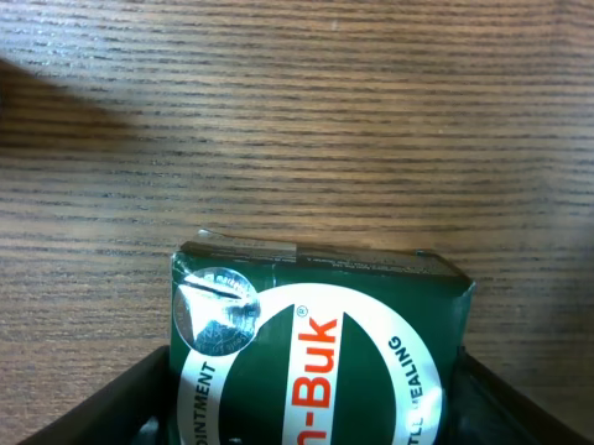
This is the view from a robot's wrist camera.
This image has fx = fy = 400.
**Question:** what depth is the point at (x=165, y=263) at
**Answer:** around 106 mm

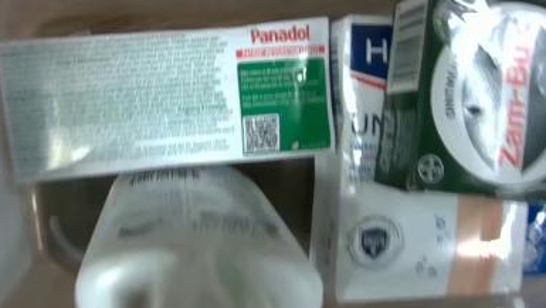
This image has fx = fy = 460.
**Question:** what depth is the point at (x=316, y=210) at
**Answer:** around 181 mm

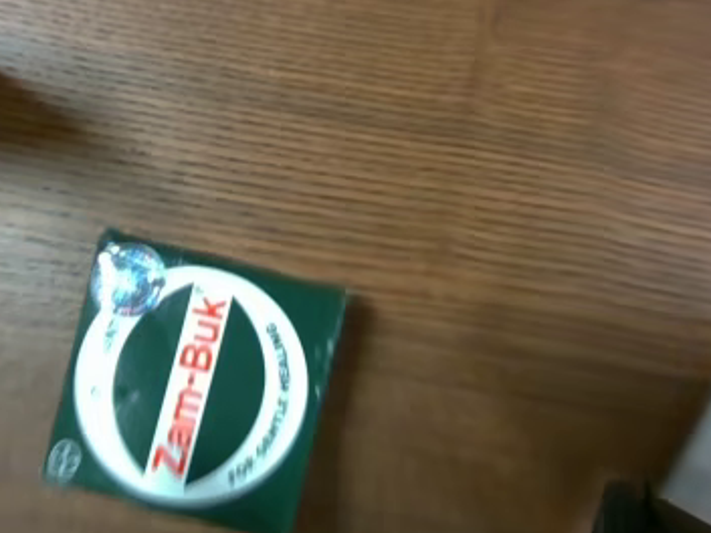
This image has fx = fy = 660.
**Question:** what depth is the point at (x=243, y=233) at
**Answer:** around 180 mm

